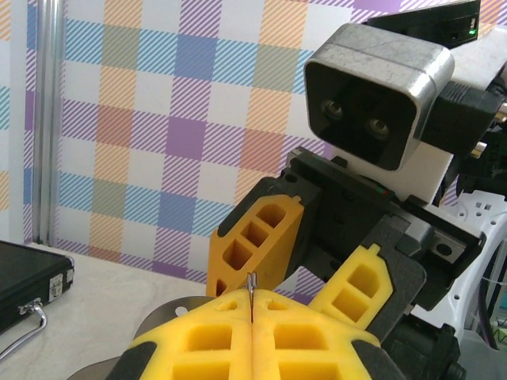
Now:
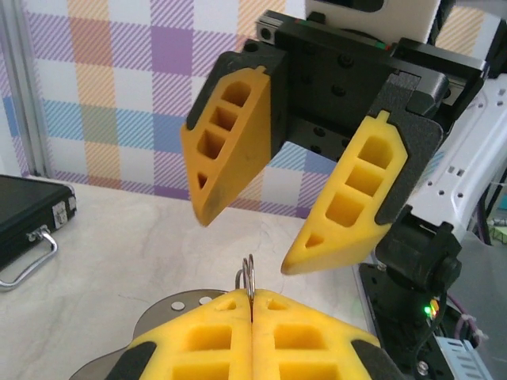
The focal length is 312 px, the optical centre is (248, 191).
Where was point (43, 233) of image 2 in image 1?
[35, 307]
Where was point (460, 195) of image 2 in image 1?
[456, 297]
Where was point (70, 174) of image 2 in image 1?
[72, 243]
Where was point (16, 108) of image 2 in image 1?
[34, 178]
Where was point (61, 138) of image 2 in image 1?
[70, 207]
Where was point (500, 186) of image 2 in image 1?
[498, 285]
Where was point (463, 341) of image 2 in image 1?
out of view
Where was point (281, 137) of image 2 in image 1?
moved
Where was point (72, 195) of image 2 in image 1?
[71, 268]
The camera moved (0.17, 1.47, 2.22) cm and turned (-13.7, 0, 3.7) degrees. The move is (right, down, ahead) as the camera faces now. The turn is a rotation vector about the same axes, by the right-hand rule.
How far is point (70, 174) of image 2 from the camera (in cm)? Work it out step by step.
Same point in image 1: (72, 243)
Lens distortion: small
With the camera's turn undone = (72, 243) rotated by (13.7, 0, -3.7) degrees = (76, 179)
Disparity in x = 76 - 70 = 6 px, too small to triangulate
Depth by eye ≈ 78.4 cm
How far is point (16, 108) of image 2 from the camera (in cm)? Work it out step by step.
Same point in image 1: (34, 178)
Lens distortion: small
With the camera's turn undone = (34, 178) rotated by (13.7, 0, -3.7) degrees = (24, 116)
Disparity in x = 24 - 16 = 8 px, too small to triangulate
Depth by eye ≈ 69.1 cm
